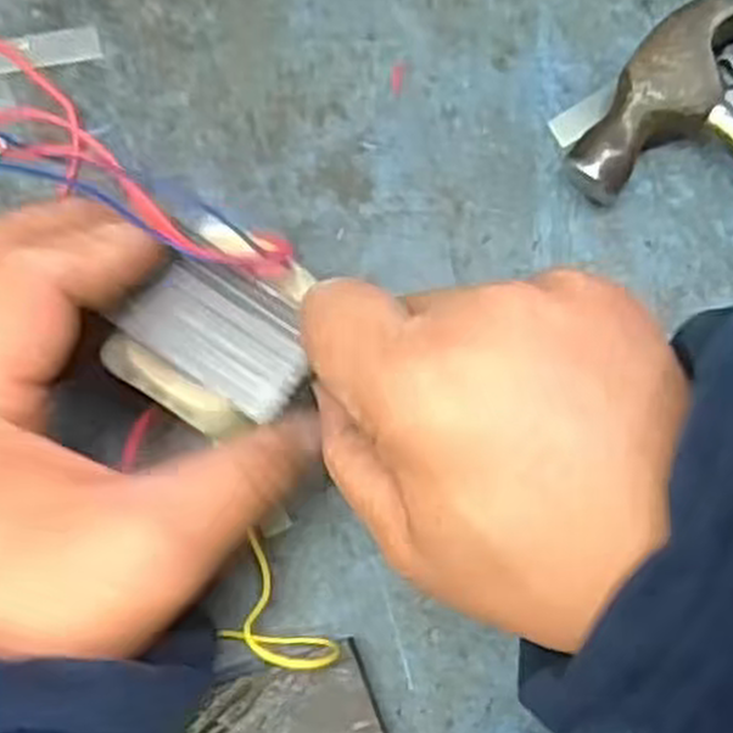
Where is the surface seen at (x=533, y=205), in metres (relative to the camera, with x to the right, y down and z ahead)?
(0.064, -0.057, 0.351)

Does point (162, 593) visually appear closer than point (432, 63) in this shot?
Yes

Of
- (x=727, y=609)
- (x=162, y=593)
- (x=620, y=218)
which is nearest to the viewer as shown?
(x=727, y=609)

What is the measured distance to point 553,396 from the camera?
0.209m

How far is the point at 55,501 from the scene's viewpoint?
25.5 centimetres

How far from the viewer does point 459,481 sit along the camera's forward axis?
0.208 m

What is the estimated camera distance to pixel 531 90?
0.360 metres

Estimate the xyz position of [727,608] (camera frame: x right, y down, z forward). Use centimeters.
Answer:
(8.2, 5.4, 19.3)

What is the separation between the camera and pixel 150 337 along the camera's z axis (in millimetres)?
300

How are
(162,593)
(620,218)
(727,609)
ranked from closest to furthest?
(727,609) → (162,593) → (620,218)

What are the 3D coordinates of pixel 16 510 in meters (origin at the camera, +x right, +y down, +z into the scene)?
(-0.085, 0.038, 0.251)

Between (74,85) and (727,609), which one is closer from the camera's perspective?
(727,609)

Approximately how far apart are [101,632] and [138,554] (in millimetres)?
23

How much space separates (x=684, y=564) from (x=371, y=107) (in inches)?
8.88

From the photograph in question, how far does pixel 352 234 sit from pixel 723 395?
18.2 cm

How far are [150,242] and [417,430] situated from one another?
0.110 m

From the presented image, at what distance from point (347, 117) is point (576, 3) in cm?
9.5

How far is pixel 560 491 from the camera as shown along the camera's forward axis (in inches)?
8.04

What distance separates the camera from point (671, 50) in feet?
1.075

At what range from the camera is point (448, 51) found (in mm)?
365

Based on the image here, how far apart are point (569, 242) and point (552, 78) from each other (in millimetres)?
61

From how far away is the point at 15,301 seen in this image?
0.258m
